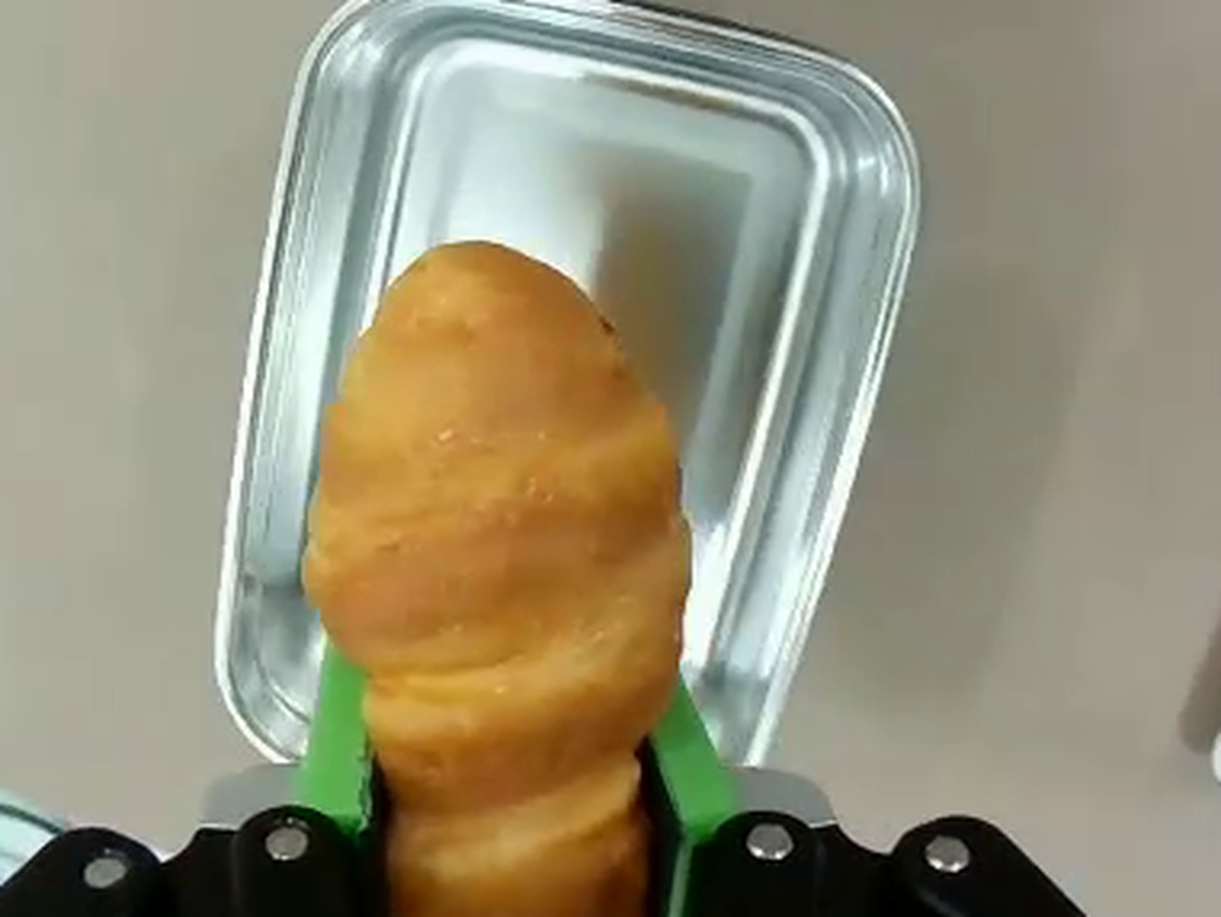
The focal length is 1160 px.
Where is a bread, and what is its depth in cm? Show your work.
Pixel: (501, 533)
Opposite edges: (347, 657), (677, 657)
Size in pixels = 677 − 347 = 330 px
Real size ≈ 3.3 cm
Distance = focal length × real size ÷ size in pixels = 1160 × 3.3 ÷ 330 = 11.6 cm
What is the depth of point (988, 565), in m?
0.289
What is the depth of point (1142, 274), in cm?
26.6
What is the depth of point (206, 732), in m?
0.333
